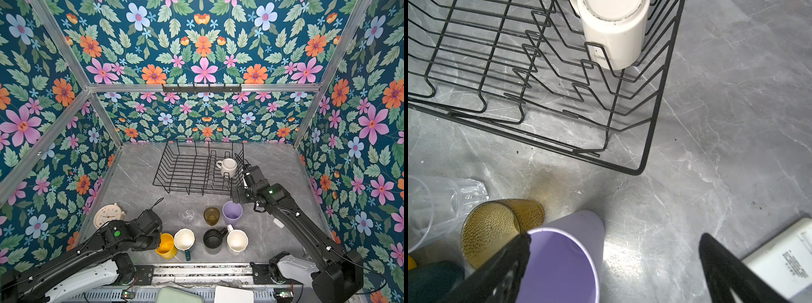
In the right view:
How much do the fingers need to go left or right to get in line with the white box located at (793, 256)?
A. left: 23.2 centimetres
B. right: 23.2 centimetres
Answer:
B. right: 23.2 centimetres
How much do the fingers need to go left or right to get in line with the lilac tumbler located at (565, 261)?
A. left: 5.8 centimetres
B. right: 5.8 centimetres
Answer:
A. left: 5.8 centimetres
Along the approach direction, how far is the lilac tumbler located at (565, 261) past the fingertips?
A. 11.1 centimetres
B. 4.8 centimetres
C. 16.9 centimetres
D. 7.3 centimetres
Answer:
D. 7.3 centimetres
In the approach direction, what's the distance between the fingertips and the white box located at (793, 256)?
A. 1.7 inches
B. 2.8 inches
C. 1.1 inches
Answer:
B. 2.8 inches
